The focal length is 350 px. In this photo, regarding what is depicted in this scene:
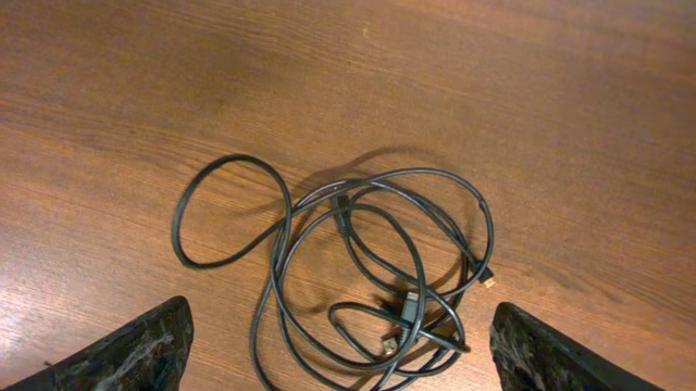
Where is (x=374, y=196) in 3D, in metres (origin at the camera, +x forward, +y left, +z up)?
(0.377, -0.031, -0.002)

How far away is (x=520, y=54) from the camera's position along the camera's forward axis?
420 mm

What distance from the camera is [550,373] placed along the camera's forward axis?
0.231 feet

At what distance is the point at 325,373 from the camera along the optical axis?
338mm

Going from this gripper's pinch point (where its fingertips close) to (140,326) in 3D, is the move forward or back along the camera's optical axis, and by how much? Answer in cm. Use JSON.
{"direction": "back", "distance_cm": 2.0}

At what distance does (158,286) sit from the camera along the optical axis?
13.80 inches

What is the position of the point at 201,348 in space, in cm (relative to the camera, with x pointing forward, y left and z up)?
(33.9, 13.9, -14.9)

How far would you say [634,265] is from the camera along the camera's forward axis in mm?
368

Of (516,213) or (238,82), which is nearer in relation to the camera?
(516,213)

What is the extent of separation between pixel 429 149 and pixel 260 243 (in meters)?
0.207

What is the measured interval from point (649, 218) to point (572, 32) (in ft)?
0.777

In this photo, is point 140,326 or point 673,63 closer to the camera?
point 140,326

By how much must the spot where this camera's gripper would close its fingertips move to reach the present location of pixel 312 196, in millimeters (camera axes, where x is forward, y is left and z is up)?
(275, 34, 33)

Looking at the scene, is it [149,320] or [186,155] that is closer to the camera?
[149,320]

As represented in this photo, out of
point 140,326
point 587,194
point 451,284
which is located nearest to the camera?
point 140,326

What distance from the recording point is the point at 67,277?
350mm

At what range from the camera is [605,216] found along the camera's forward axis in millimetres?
378

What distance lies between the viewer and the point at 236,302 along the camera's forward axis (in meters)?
0.349

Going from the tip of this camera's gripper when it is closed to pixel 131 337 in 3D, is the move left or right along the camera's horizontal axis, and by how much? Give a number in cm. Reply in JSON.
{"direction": "left", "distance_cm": 4.3}

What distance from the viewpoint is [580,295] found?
0.359m

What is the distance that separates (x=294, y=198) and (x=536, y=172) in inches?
10.51

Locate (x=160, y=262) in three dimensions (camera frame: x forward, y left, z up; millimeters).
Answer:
(356, 187, -69)

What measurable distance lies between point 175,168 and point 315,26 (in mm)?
231

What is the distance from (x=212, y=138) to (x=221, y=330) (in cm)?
20.1

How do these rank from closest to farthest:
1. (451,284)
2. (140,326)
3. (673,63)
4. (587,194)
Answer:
(140,326) → (451,284) → (587,194) → (673,63)

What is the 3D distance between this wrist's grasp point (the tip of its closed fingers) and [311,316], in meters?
0.270

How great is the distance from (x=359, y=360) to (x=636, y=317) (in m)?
0.286
